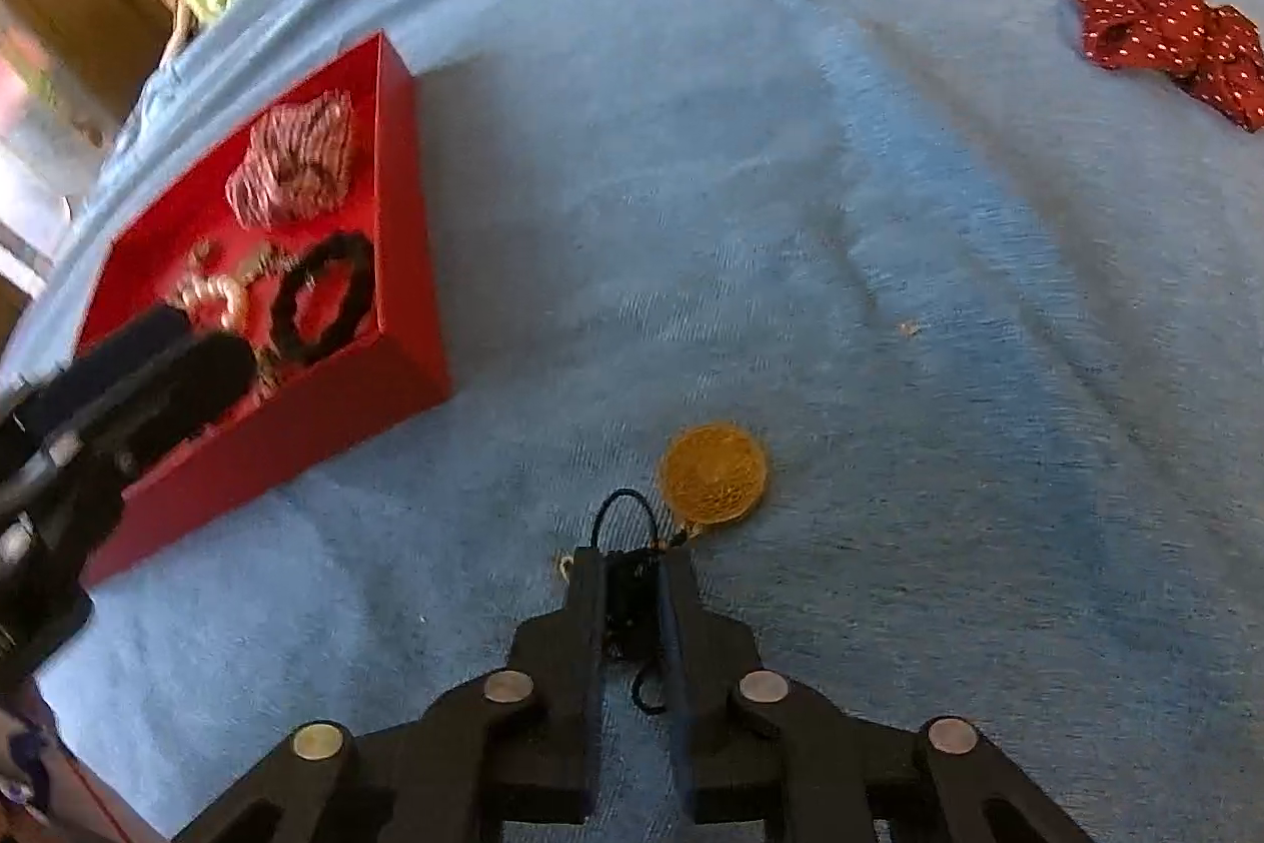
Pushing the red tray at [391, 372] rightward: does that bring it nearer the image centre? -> Yes
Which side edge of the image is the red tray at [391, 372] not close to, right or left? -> Right
